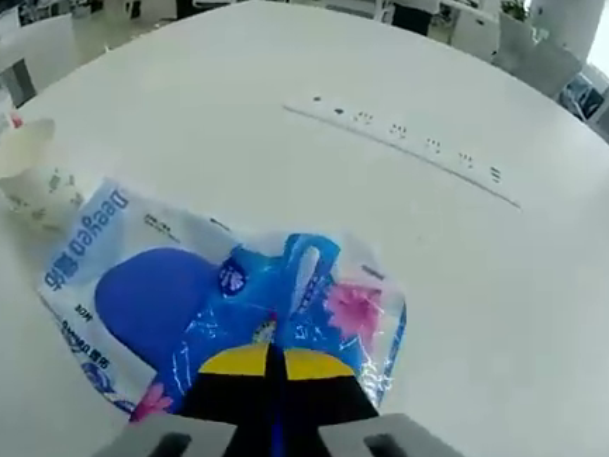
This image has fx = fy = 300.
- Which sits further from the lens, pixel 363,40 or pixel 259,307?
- pixel 363,40
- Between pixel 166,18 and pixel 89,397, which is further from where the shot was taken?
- pixel 166,18
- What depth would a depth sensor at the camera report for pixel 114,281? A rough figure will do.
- 6 inches
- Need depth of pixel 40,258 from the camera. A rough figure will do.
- 7 inches
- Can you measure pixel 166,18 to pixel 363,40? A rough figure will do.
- 171 inches
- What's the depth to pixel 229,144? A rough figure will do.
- 11 inches
